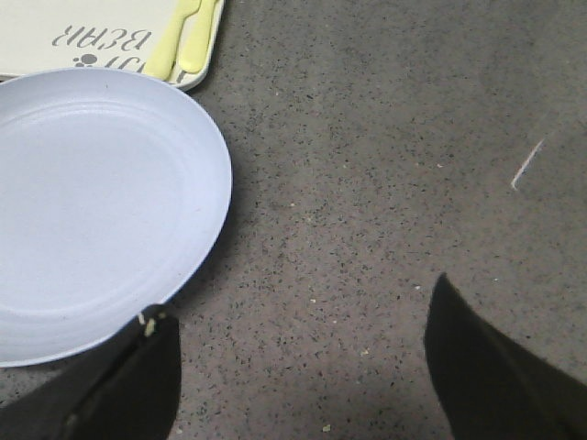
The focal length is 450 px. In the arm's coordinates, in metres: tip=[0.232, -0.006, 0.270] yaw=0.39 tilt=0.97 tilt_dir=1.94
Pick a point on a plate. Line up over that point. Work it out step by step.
Plate: pixel (116, 174)
Going straight down, the gripper lands at: (296, 436)
Gap right in the picture ≈ -0.129 m
Gap up in the picture ≈ 0.174 m
Picture right, in the arm's axes = (cos(yaw), sin(yaw)) = (cos(0.39), sin(0.39)) = (0.925, 0.380)
Picture up, in the arm's axes = (-sin(yaw), cos(yaw)) = (-0.380, 0.925)
Move = gap right × picture right + gap up × picture up = -0.129 × (0.925, 0.380) + 0.174 × (-0.380, 0.925) = (-0.185, 0.112) m
Goal = tip + move = (0.232, -0.006) + (-0.185, 0.112) = (0.047, 0.106) m
Distance to move = √((-0.185)² + 0.112²) = 0.216 m
Lined up before moving (within 0.02 m)? 0.216 ≥ 0.02, so no
